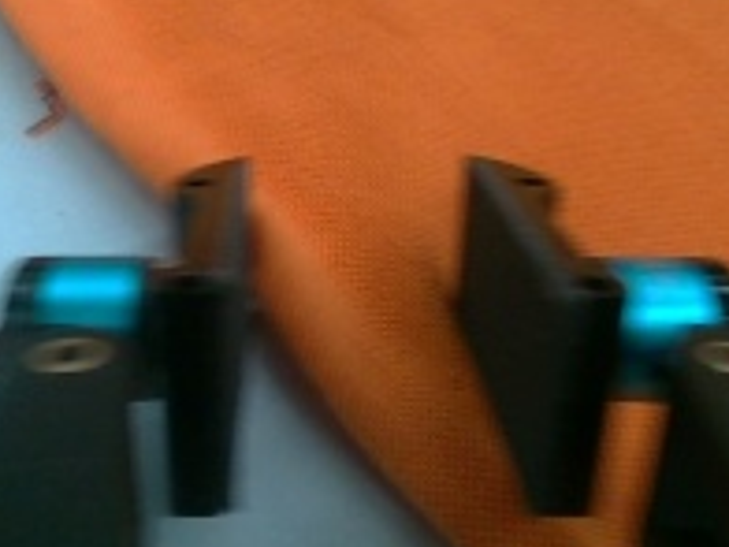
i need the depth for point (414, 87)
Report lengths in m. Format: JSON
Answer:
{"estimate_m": 0.122}
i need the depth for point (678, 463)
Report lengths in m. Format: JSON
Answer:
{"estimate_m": 0.072}
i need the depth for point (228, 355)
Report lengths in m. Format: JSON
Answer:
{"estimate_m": 0.077}
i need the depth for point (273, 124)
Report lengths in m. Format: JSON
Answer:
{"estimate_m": 0.113}
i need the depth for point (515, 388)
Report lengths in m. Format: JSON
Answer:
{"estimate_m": 0.087}
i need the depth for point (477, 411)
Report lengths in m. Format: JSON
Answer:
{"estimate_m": 0.097}
